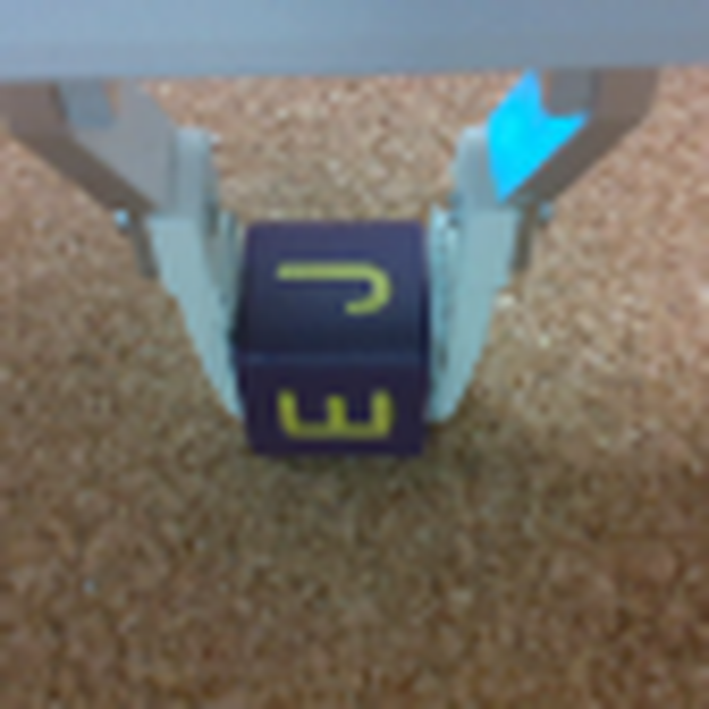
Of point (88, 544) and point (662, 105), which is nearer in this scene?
point (88, 544)

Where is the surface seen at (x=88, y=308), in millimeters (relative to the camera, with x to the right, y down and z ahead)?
(-65, -11, 213)

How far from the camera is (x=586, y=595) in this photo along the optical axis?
168 millimetres

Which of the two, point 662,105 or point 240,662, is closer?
point 240,662

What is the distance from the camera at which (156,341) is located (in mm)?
206

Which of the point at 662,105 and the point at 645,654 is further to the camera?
the point at 662,105

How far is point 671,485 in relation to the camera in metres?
0.178

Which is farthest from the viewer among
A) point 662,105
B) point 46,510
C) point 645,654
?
point 662,105

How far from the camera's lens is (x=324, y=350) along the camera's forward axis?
16.9 cm

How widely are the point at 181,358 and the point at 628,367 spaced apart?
100 millimetres

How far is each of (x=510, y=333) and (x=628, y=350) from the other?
0.084 ft

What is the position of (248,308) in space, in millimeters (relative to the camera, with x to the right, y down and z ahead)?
(-22, -9, 174)

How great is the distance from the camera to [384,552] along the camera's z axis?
6.92 inches

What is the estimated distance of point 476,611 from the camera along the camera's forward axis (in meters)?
0.168

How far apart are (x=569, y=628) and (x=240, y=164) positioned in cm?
14.0

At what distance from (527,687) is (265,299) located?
0.286 feet

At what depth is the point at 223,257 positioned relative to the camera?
0.166 m

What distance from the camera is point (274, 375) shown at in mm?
173

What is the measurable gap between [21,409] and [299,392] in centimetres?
6.7

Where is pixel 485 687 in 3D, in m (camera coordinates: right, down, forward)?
(0.022, 0.060, 0.161)

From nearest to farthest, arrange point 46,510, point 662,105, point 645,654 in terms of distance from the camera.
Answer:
point 645,654, point 46,510, point 662,105

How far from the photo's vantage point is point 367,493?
0.599ft

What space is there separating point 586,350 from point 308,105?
104mm
